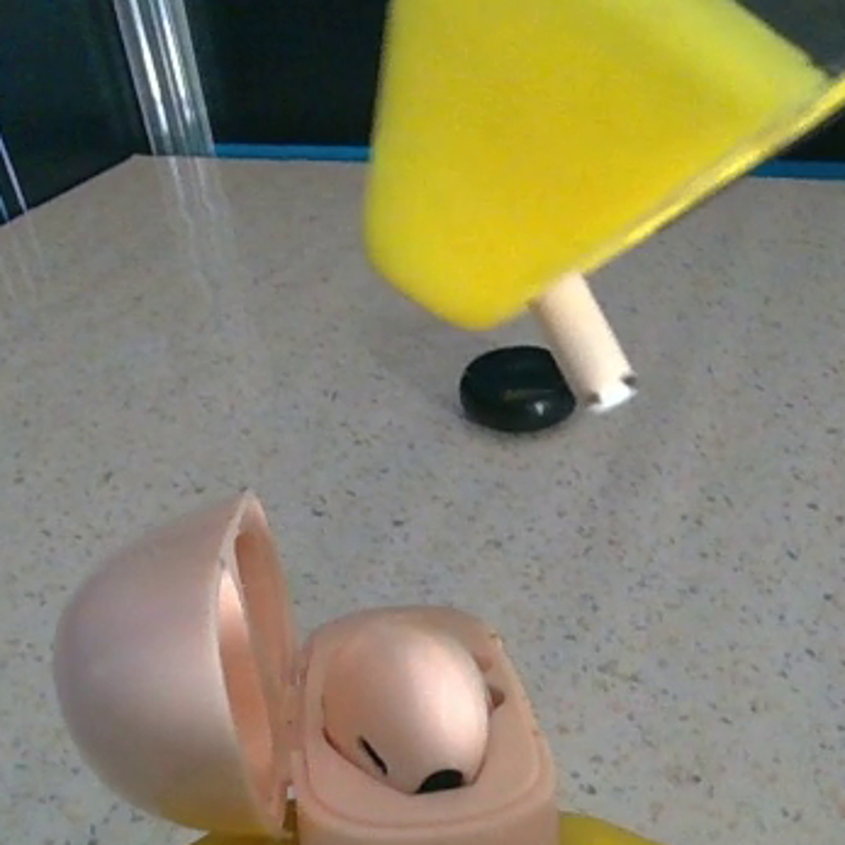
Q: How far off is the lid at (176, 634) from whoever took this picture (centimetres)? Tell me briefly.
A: Roughly 7 centimetres from the viewpoint.
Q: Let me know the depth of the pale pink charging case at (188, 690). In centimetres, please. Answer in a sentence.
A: It's about 6 centimetres away.
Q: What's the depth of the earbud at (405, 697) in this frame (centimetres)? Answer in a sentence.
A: The earbud at (405, 697) sits about 7 centimetres away.
